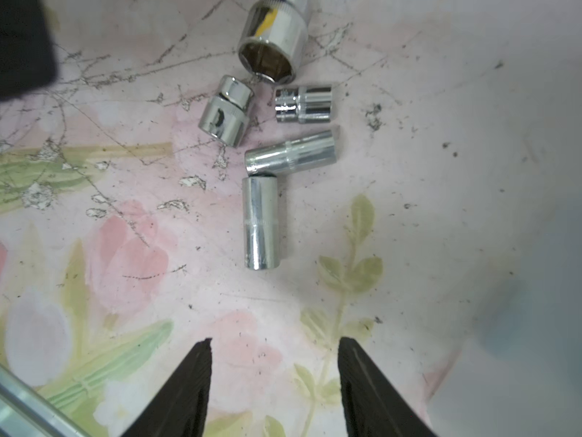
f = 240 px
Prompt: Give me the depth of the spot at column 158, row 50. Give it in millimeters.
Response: approximately 144 mm

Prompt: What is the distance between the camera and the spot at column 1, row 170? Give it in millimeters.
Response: approximately 160 mm

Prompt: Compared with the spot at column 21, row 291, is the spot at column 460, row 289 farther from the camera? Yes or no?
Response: no

